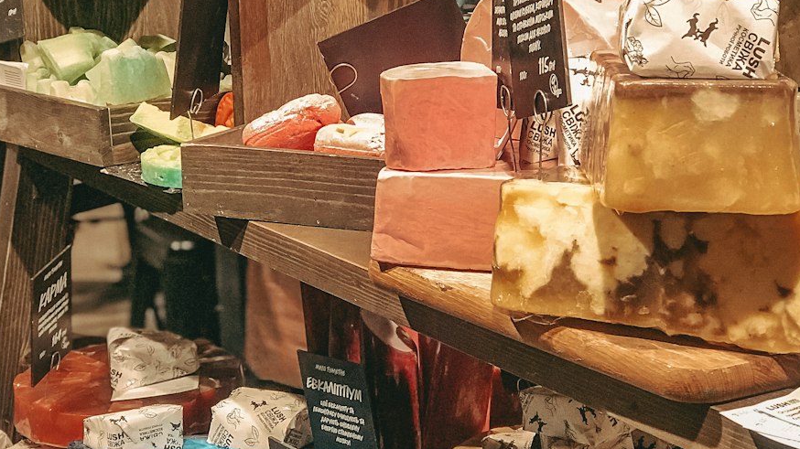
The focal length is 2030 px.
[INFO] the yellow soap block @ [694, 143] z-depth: 1.31 metres
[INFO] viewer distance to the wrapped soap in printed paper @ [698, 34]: 1.32 metres
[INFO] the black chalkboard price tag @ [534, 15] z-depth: 1.47 metres
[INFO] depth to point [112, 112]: 1.95 metres
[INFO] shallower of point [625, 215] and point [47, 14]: point [625, 215]
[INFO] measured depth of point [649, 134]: 1.31 metres
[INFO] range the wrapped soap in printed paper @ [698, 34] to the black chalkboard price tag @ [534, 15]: 0.18 metres
